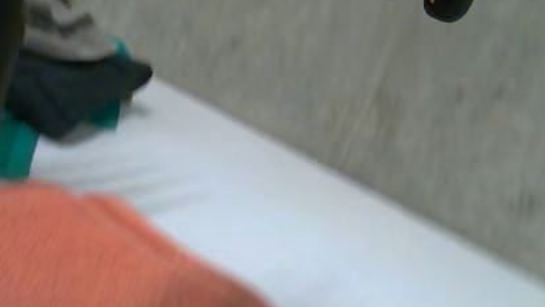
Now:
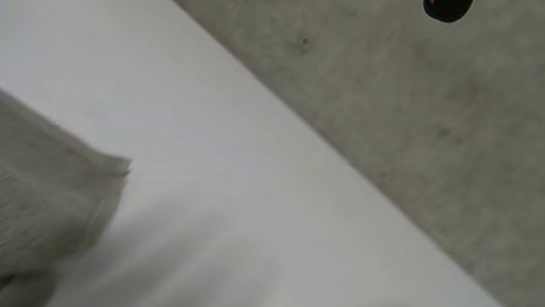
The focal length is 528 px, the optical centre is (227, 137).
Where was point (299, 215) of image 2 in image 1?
out of view
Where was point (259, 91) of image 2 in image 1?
[496, 271]
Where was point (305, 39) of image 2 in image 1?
[532, 197]
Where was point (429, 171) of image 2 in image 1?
out of view
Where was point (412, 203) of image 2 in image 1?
out of view
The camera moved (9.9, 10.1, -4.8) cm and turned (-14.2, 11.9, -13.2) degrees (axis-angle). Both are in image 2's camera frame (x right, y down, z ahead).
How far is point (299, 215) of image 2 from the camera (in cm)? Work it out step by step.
Match in image 1: out of view, so can't triangulate
Depth by eye ≈ 46.4 cm
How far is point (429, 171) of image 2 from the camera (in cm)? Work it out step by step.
Match in image 1: out of view, so can't triangulate
Depth by eye ≈ 63.5 cm
